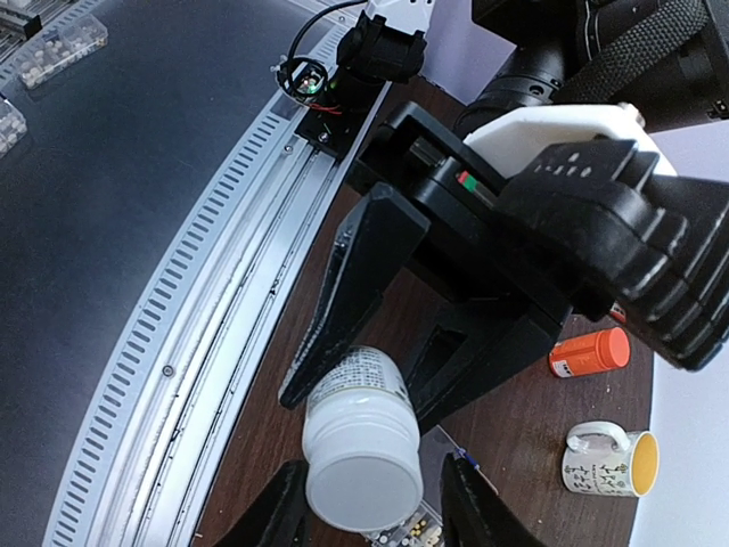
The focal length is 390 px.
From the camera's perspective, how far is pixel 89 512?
23.1cm

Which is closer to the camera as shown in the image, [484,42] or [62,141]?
[62,141]

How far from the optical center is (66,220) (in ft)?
0.981

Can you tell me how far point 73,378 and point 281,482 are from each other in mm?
311

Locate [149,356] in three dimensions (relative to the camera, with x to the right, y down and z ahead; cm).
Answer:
(-19.7, 7.6, 30.3)

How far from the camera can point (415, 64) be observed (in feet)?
1.252

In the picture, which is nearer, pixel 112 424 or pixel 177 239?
pixel 112 424

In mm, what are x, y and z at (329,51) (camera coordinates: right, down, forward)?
(-61, -329, 517)

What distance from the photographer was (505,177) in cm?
11.5

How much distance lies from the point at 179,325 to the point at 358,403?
283 mm

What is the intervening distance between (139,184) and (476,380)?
0.374 metres

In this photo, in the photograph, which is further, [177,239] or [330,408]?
[177,239]

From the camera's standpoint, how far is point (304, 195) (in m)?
0.421

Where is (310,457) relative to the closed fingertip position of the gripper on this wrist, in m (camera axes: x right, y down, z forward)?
(-0.017, -0.008, -0.004)

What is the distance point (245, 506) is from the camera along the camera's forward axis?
295 millimetres

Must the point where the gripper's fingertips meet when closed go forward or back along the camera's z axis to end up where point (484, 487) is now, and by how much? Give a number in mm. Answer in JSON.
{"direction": "back", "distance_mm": 18}

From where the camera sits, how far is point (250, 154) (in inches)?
16.06

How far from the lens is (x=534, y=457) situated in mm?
437

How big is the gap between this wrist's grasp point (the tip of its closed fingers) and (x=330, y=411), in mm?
22

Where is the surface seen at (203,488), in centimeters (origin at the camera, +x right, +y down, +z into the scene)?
(-14.9, 19.4, 28.6)

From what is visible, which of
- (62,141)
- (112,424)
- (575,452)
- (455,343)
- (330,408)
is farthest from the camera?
(575,452)

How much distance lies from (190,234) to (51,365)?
188 mm

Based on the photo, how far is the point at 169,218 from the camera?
13.70 inches

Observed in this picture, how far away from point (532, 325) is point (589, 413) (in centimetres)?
52.2

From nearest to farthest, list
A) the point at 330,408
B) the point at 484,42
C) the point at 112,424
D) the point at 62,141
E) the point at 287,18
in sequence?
the point at 330,408 → the point at 112,424 → the point at 62,141 → the point at 287,18 → the point at 484,42

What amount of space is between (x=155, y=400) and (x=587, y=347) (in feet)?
1.615

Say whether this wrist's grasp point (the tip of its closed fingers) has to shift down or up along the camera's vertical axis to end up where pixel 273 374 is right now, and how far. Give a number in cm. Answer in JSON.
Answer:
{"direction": "down", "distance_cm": 4.3}
